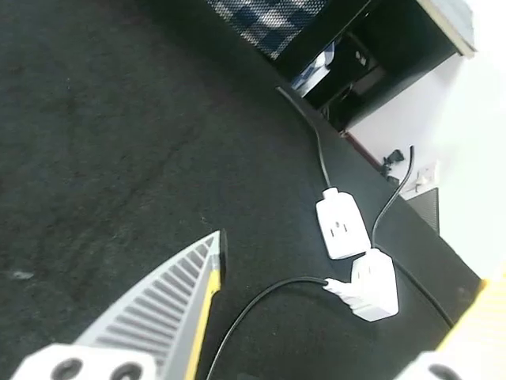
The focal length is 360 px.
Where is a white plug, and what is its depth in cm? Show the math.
Position in the image: (340, 217)
Edge pixels: (330, 188), (351, 255)
Size in pixels = sqrt((351 - 330)**2 + (255 - 188)**2) = 70 px
Real size ~ 5.8 cm
Depth = focal length * real size / size in pixels = 360 * 5.8 / 70 = 29.8 cm
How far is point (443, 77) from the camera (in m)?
1.236
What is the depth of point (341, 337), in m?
0.260
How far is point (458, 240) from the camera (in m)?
0.988
